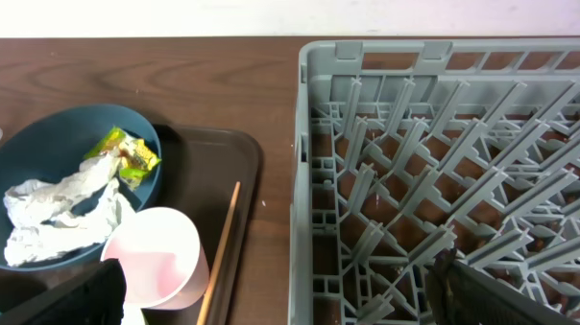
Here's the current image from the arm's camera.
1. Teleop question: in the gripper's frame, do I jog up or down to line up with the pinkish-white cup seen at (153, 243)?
Down
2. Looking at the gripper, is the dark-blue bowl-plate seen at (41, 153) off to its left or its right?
Left
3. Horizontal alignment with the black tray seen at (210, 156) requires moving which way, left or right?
Left
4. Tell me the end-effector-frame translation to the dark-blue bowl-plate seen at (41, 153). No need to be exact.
0.28 m to the left; 0.06 m down; 0.27 m forward
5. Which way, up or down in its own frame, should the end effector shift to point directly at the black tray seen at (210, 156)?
Down
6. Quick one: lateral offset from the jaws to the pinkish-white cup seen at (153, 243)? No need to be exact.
0.09 m to the left
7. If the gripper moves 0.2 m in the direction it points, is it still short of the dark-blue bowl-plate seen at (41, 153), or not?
Yes
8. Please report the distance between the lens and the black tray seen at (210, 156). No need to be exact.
About 0.39 m
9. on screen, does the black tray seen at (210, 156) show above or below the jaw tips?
Above
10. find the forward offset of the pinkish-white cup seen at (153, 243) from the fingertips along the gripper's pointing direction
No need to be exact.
About 0.13 m
